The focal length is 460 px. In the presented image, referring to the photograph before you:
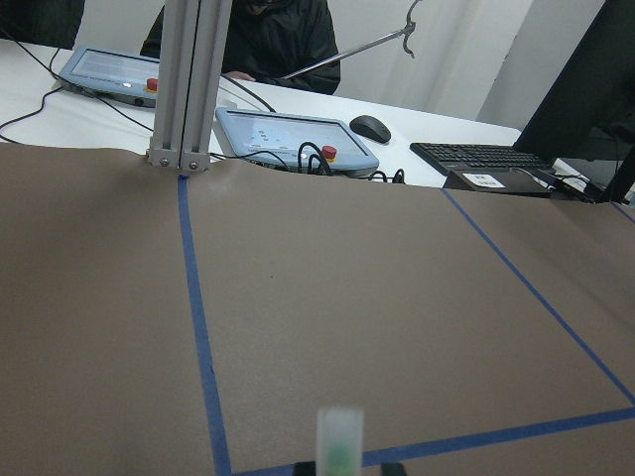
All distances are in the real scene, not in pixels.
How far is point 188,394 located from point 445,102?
2373 mm

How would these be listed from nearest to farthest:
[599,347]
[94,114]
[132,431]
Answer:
[132,431]
[599,347]
[94,114]

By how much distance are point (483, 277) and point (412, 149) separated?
646 mm

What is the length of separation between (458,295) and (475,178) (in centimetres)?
47.2

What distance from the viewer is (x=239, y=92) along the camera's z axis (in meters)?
1.132

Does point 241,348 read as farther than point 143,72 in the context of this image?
No

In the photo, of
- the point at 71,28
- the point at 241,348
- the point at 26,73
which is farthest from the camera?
the point at 71,28

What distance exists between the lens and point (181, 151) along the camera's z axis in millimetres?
535

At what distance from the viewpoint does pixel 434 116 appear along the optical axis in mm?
1442

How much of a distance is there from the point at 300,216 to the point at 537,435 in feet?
1.055

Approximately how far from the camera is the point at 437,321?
1.491 ft

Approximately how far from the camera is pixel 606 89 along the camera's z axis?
0.869m

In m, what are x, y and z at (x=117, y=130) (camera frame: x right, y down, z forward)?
(-0.355, -0.195, 0.817)

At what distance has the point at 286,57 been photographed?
4.505 ft

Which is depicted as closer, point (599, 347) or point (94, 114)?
point (599, 347)

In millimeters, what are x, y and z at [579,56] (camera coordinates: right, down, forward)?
(452, -317, 790)

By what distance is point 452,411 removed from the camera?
36.9 centimetres

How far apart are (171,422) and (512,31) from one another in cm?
225.3

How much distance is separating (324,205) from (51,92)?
2.068 ft

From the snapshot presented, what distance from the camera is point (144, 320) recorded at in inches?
14.04

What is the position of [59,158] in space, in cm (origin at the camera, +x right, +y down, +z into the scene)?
(-28.4, -9.0, 50.4)

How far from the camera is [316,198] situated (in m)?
0.589

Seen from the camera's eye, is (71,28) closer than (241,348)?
No
